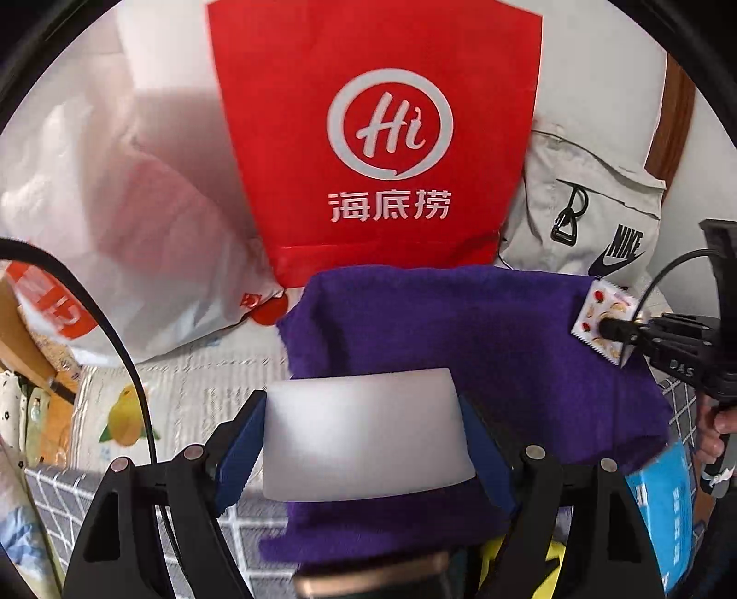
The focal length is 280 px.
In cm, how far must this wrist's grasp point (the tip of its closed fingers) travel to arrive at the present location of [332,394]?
2.5

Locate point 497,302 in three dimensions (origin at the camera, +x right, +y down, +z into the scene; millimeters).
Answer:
(130, -17, 254)

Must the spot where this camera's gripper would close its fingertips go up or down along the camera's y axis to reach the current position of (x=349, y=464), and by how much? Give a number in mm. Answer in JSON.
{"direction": "down", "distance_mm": 19}

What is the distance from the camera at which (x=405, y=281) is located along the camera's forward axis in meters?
0.240

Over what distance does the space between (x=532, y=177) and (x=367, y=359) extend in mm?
240

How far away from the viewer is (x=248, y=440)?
8.6cm

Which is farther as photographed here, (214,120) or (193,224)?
(214,120)

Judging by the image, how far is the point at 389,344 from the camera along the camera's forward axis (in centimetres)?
23.5

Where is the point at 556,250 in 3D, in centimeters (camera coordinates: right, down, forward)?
(20.0, -7.2, 23.7)

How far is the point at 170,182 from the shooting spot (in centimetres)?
15.5

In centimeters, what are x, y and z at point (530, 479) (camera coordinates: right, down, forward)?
(4.7, 4.5, 6.0)

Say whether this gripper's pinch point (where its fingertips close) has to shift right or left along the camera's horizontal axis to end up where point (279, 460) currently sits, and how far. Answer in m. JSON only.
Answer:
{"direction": "left", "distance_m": 0.031}

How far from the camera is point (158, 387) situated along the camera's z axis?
209mm

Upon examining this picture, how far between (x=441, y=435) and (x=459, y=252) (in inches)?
7.55

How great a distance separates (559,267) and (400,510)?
0.279 m

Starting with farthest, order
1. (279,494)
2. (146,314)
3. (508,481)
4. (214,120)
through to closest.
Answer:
1. (214,120)
2. (146,314)
3. (279,494)
4. (508,481)

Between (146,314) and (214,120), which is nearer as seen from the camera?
(146,314)

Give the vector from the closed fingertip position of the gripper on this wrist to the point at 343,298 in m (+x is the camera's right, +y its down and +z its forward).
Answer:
(-0.016, -0.053, 0.107)

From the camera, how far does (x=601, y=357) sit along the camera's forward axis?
0.718 ft

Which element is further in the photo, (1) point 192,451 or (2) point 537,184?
(2) point 537,184

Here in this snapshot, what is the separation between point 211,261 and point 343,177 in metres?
0.125

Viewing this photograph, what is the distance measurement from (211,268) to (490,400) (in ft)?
0.819

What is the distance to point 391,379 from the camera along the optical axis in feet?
0.376

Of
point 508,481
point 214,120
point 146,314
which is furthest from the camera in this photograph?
point 214,120

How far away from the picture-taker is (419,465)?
9.8 centimetres

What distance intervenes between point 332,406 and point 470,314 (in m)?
0.186

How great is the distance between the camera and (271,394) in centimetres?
10.9
